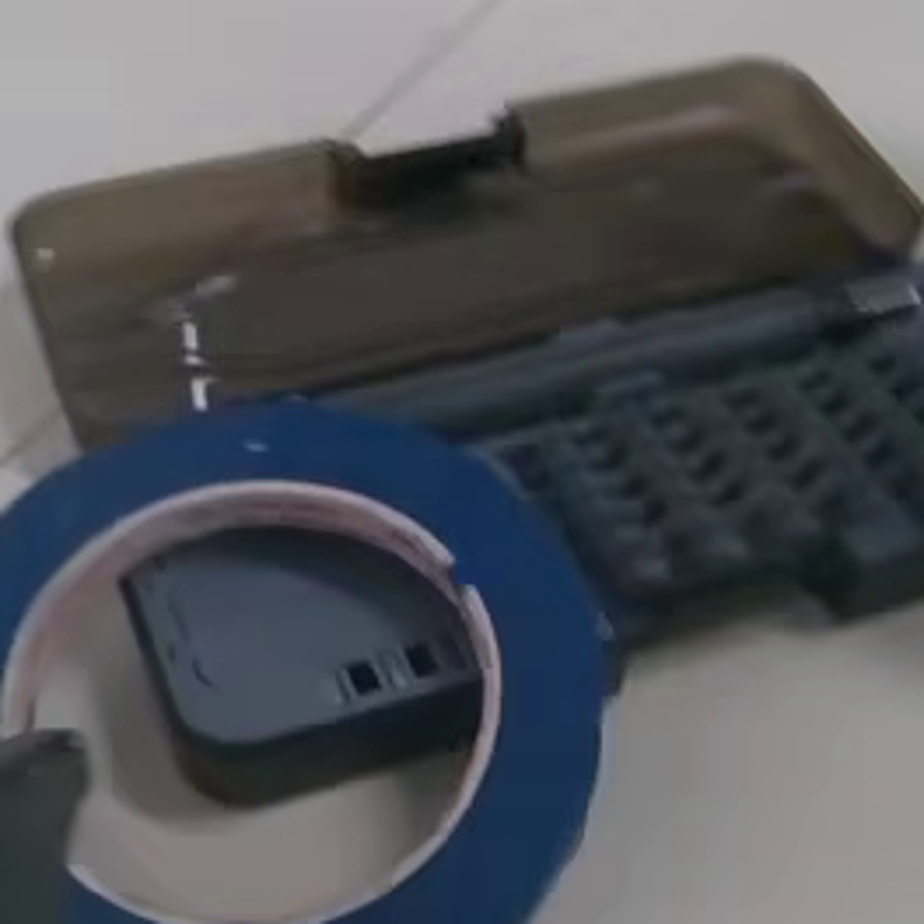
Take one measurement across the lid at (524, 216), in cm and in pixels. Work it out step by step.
Real size ~ 20.5 cm
Edge pixels: (39, 326), (862, 140)
Apparent size = sqrt((862 - 39)**2 + (326 - 140)**2) = 844 px
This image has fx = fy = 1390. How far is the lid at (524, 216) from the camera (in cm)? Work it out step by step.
Distance from the camera = focal length * real size / apparent size = 1390 * 20.5 / 844 = 33.8 cm
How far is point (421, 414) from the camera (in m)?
0.268
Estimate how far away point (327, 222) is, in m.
0.332
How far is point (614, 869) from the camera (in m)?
0.226
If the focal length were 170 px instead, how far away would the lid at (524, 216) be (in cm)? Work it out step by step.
Distance from the camera = focal length * real size / apparent size = 170 * 20.5 / 844 = 4.1 cm
